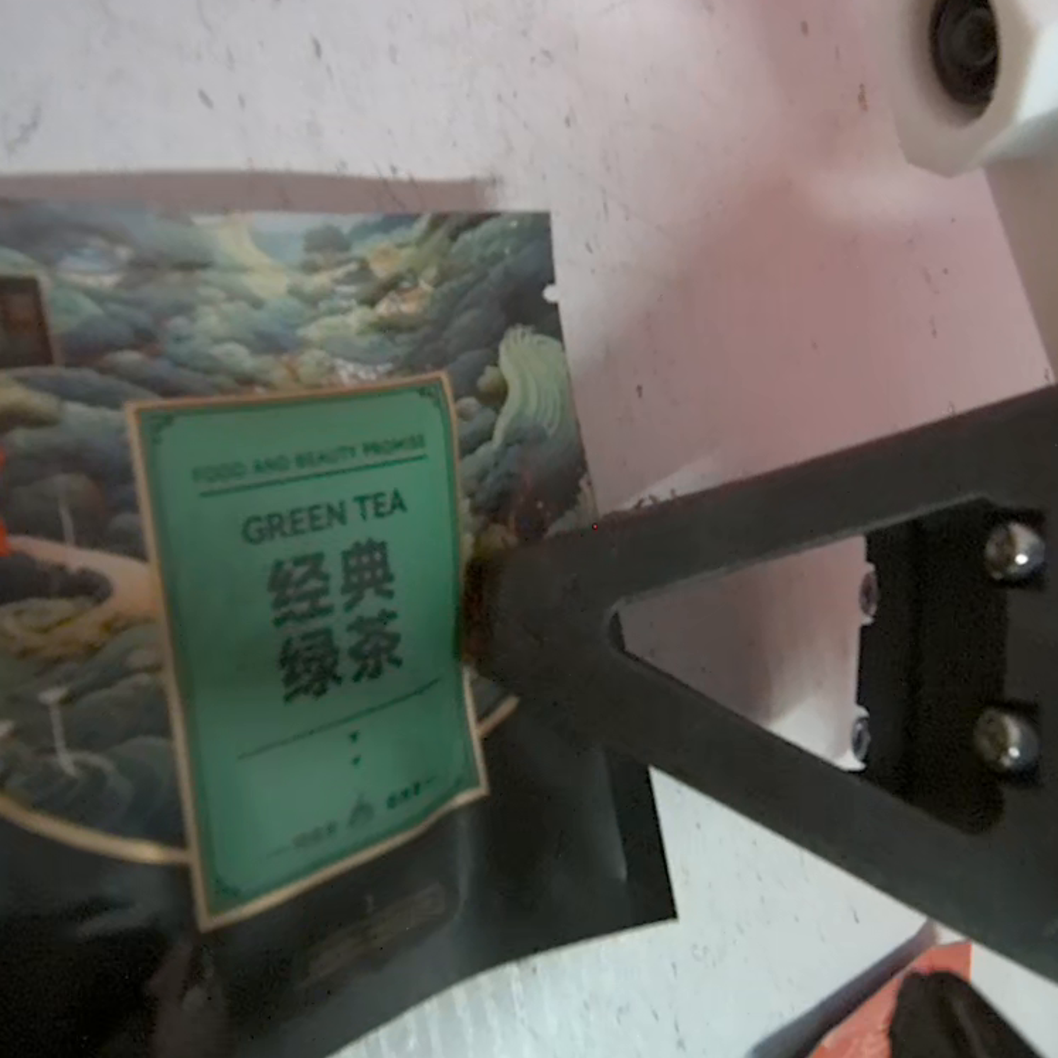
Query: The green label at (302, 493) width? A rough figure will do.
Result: It's about 3 cm across.
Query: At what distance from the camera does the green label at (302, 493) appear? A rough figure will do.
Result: Looks like 10 cm.
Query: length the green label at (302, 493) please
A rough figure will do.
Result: Probably 5 cm.
